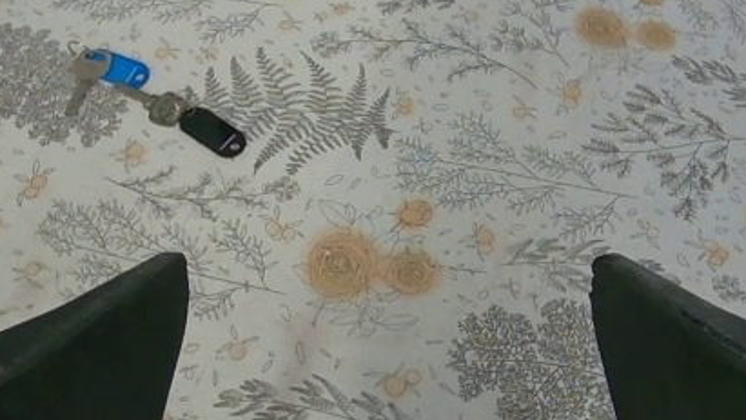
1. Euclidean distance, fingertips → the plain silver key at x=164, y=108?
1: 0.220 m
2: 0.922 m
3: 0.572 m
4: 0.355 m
4
